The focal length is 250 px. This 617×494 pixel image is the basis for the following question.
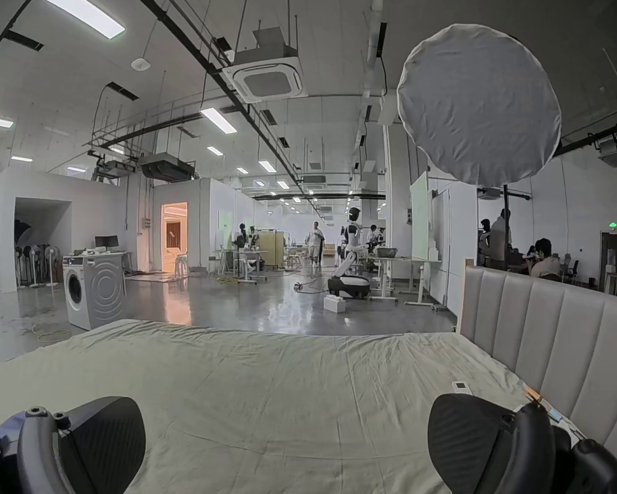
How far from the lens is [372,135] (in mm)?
6763

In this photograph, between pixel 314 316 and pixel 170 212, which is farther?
pixel 170 212

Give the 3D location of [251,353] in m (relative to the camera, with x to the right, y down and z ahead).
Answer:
(-0.227, 0.426, 0.940)

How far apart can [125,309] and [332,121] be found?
7.179 meters

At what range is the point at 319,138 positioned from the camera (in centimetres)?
777.7

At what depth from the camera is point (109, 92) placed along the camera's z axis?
14.955 ft

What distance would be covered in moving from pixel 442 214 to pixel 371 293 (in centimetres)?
189.4

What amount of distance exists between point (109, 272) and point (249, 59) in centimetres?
319.5

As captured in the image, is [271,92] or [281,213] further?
[281,213]

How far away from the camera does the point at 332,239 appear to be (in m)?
7.163

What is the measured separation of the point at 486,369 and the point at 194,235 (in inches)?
291.67

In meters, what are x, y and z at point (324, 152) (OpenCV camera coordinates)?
(0.530, -3.036, 7.821)

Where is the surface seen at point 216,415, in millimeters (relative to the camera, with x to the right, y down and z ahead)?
(-231, 429, 521)

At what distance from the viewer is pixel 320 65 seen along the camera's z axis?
498.4cm

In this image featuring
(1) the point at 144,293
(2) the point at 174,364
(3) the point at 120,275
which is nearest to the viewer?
(2) the point at 174,364

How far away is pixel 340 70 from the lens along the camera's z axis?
512.6 cm

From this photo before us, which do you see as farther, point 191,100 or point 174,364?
point 191,100

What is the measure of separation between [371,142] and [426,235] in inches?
162.71

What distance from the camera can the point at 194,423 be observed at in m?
0.476

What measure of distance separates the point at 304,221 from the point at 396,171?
9.784ft

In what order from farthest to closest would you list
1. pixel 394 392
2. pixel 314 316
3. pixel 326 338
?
pixel 314 316 → pixel 326 338 → pixel 394 392

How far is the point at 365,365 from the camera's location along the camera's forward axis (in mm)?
851

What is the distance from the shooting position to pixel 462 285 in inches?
44.80
